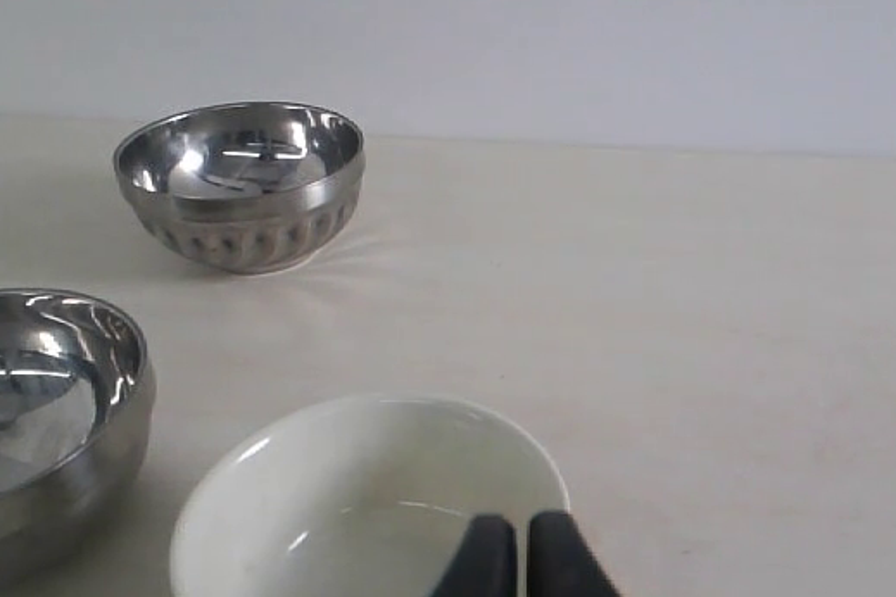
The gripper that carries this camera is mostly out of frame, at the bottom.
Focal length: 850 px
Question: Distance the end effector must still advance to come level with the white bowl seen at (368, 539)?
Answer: 0.194 m

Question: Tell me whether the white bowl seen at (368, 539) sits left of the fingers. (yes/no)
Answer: Yes

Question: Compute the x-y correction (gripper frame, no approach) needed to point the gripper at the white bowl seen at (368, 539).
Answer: 0.062 m left, then 0.121 m down

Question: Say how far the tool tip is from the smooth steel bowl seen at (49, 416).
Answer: 0.307 m

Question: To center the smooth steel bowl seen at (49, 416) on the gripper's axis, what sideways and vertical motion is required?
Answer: 0.195 m left, then 0.079 m down

